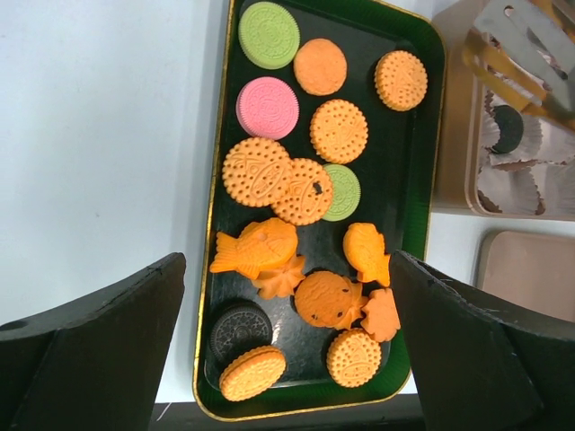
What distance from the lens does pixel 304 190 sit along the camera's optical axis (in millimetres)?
251

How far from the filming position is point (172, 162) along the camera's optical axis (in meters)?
0.237

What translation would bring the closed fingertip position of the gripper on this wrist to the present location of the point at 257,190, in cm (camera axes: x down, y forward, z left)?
(-3.6, 8.9, 2.0)

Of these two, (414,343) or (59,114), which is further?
(59,114)

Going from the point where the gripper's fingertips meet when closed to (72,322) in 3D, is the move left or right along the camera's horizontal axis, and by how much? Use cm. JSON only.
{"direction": "left", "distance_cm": 4.7}

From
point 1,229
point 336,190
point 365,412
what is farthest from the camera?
point 365,412

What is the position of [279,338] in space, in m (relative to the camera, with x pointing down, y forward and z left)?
(0.094, 0.272, 0.008)

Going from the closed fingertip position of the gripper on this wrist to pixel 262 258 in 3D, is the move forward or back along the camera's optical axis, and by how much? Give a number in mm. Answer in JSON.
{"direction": "forward", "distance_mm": 84}

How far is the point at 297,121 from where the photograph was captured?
265 mm

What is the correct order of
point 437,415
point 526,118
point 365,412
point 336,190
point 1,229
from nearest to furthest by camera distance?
point 437,415
point 1,229
point 336,190
point 365,412
point 526,118

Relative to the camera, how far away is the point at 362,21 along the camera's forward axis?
0.913ft

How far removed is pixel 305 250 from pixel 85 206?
0.509ft

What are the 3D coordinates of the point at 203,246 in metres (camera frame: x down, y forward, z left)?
(0.020, 0.248, 0.061)

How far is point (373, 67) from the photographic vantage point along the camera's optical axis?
28.7 centimetres

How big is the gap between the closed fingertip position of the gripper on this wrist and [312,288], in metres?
0.124

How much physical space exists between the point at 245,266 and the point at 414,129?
190 mm

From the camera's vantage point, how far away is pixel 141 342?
4.16 inches

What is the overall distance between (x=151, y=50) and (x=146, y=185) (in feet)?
0.289

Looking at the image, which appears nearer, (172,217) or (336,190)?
(172,217)

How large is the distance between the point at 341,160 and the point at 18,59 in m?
0.214

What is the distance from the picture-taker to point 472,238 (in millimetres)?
343

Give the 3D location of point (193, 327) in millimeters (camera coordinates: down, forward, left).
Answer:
(78, 250, 69)

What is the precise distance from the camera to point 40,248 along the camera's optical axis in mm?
213

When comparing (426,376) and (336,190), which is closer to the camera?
(426,376)

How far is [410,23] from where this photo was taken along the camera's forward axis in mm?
281

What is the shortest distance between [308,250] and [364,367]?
108mm

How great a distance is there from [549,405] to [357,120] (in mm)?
235
